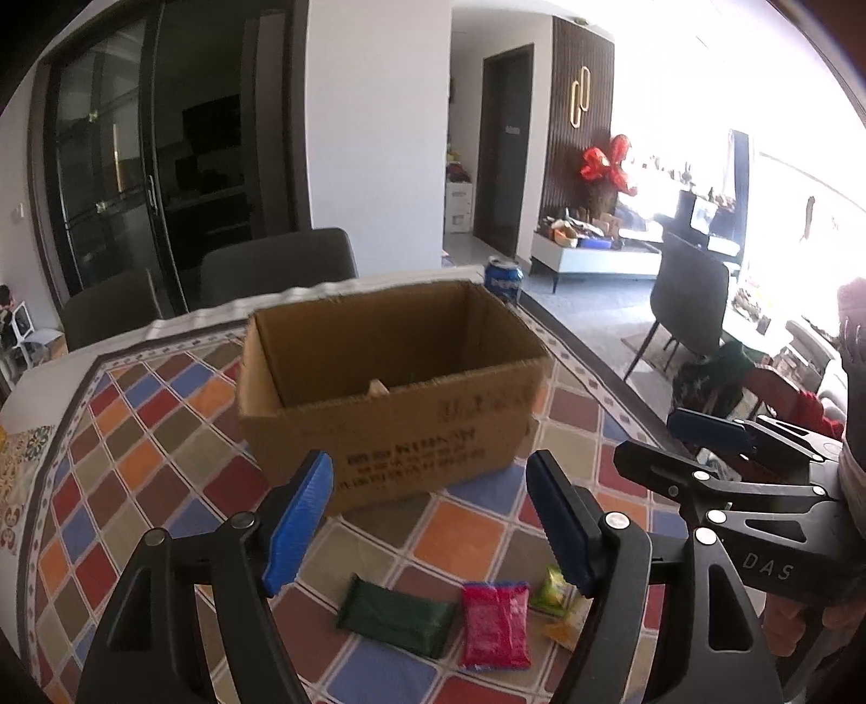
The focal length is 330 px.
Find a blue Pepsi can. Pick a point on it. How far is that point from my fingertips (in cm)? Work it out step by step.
Where the fingertips would meet: pixel (428, 455), depth ≈ 13.1 cm
Blue Pepsi can: pixel (503, 277), depth ≈ 49.4 cm
Forward = object depth - fingertip depth = 49.4 - 13.1 = 36.3 cm
Right of the fingertips ≈ 11.6 cm
Down from the fingertips ≈ -17.5 cm
Straight-line distance = √(forward² + right² + down²) = √(36.3² + 11.6² + (-17.5)²) = 41.9 cm
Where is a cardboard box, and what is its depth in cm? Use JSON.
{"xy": [452, 363], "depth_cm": 40.0}
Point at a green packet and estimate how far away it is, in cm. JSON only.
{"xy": [407, 621], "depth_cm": 20.1}
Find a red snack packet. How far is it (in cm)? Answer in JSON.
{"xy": [494, 610], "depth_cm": 20.4}
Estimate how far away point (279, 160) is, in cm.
113.3
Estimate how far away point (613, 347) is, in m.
1.842
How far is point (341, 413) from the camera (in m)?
0.201
